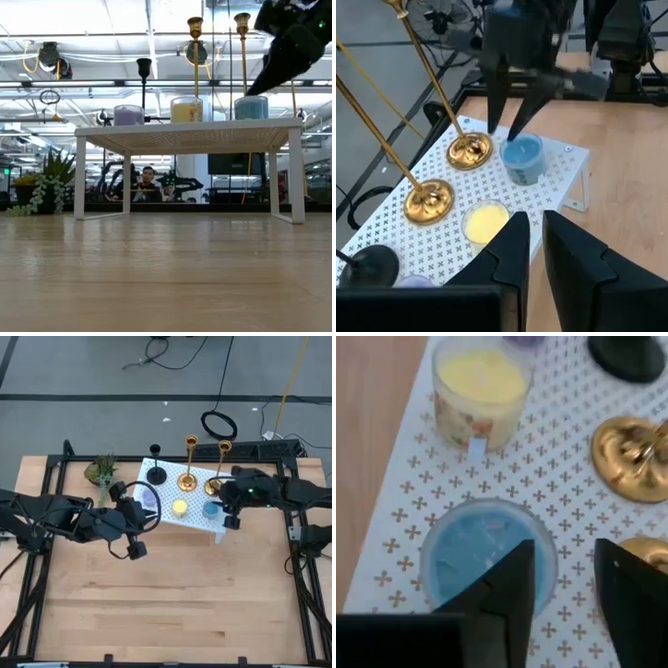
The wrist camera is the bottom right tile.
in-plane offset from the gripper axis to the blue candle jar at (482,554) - left by 3.0 cm, down by 0.5 cm
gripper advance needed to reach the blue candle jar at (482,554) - 0.5 cm
